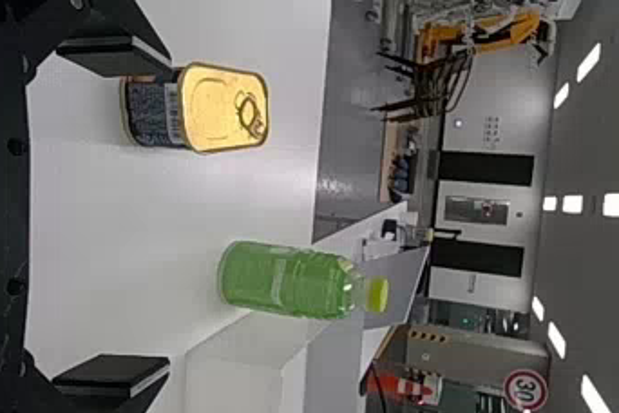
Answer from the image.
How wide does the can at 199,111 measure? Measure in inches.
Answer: roughly 2.1 inches
